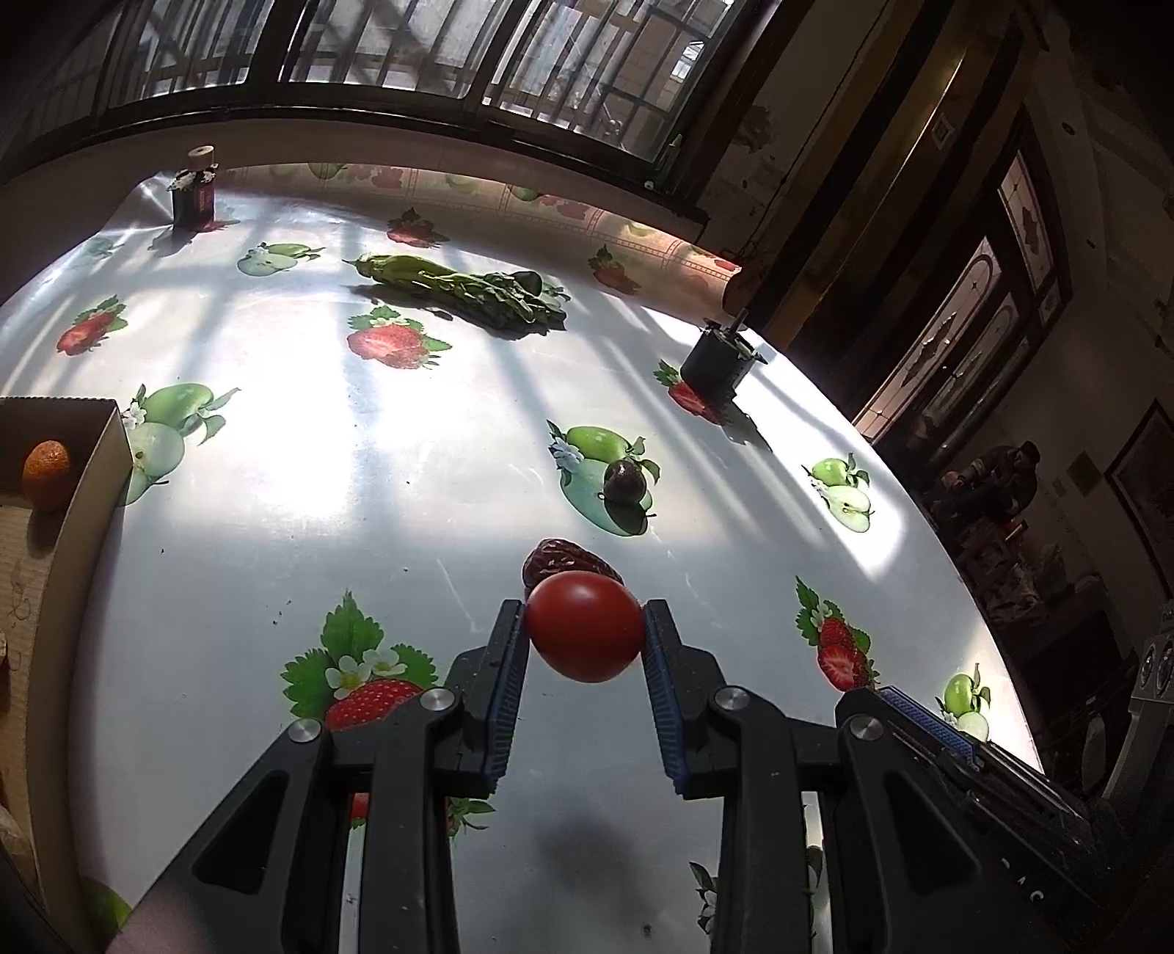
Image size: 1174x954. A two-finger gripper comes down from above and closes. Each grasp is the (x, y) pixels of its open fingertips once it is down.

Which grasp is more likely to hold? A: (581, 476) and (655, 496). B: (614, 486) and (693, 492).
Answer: A

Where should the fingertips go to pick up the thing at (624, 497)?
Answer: [[583, 464], [655, 520]]

